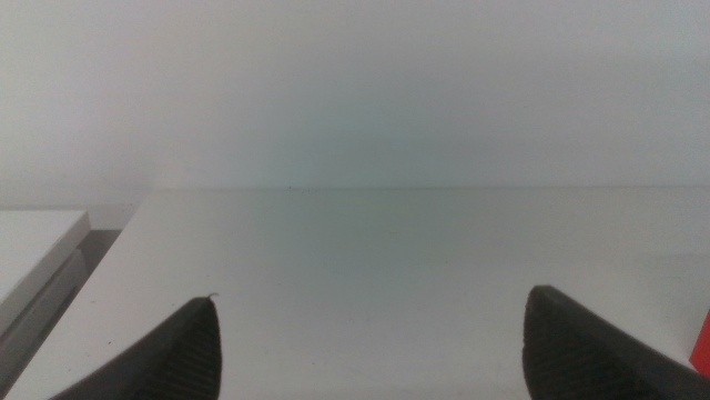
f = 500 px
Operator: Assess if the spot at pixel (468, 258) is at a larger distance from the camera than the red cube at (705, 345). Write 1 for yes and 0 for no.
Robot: 1
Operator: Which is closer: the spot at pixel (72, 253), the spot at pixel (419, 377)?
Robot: the spot at pixel (419, 377)
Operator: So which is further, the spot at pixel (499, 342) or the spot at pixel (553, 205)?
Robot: the spot at pixel (553, 205)
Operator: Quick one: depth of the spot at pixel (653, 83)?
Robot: 60.2cm
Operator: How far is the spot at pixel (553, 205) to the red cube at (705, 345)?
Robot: 27.6cm
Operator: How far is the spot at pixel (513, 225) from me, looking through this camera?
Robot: 56.6cm
